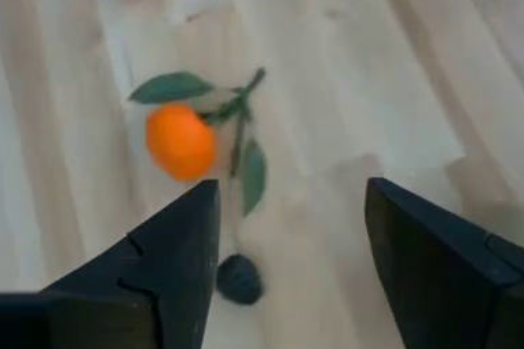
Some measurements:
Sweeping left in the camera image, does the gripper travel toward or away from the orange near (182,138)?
toward
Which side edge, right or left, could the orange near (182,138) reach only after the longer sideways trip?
right
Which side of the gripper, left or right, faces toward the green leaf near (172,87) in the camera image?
left
